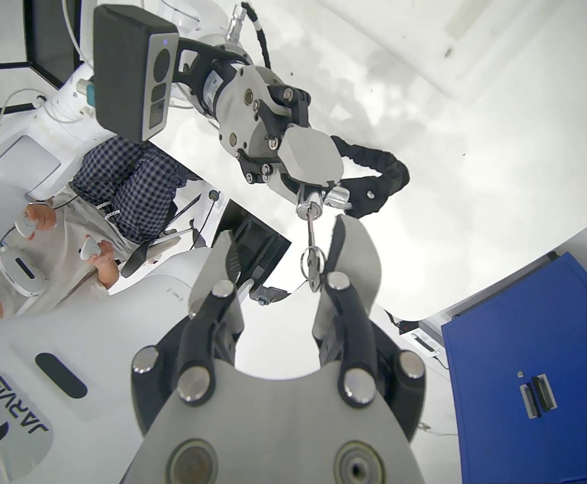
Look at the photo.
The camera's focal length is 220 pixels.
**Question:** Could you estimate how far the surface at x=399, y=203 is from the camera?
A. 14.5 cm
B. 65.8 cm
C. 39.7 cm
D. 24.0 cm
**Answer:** C. 39.7 cm

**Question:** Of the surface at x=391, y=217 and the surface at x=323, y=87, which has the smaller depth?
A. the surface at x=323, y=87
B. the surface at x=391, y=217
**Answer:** A. the surface at x=323, y=87

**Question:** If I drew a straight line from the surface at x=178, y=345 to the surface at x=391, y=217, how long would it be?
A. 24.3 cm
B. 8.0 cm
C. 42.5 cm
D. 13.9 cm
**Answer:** C. 42.5 cm

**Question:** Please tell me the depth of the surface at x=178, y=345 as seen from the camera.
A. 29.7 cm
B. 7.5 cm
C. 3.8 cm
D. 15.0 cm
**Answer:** B. 7.5 cm

